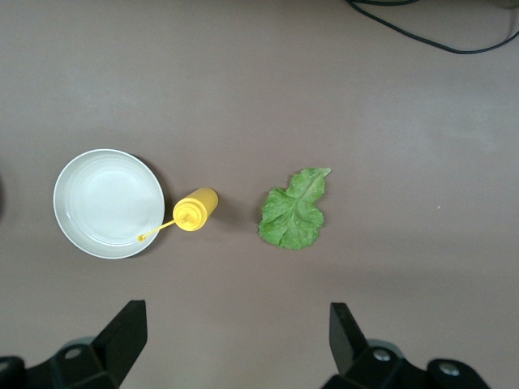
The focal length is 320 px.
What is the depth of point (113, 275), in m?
0.600
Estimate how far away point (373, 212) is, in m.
0.585
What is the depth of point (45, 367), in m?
0.104
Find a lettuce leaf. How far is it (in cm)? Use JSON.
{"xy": [293, 220], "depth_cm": 57.3}
